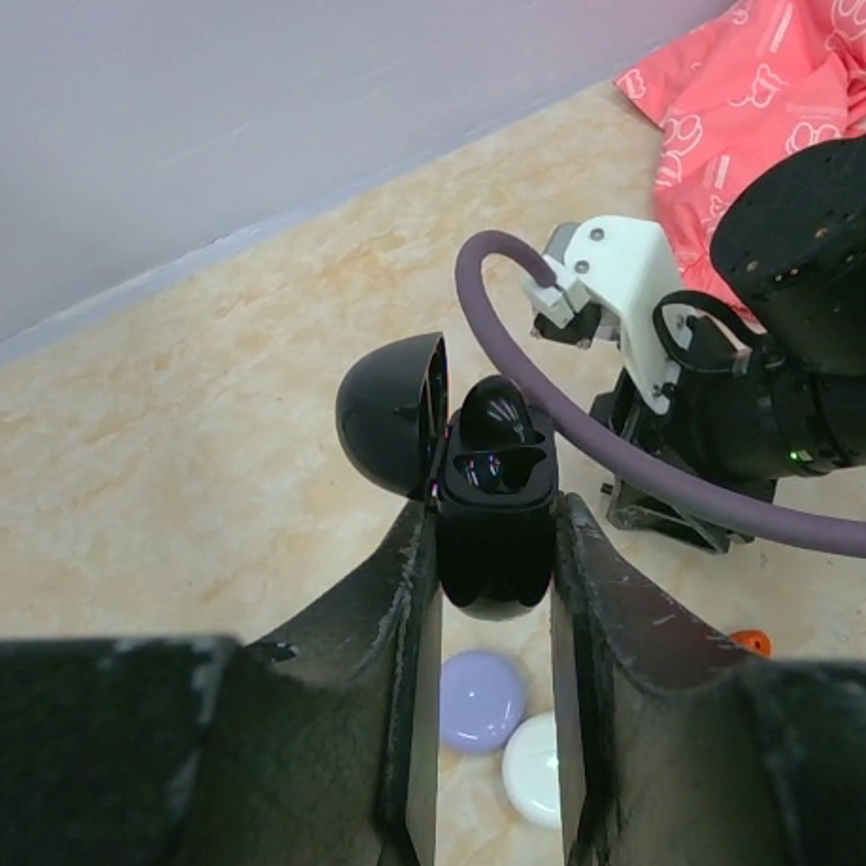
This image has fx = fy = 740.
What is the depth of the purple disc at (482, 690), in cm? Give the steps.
True size ≈ 4.6 cm
Endpoints: (482, 651), (482, 751)
Size in pixels = 751 - 651 = 100 px
Depth = focal length * true size / size in pixels = 740 * 4.6 / 100 = 34.0 cm
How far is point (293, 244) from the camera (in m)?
0.637
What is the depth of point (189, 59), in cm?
54.5
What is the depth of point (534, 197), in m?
0.617
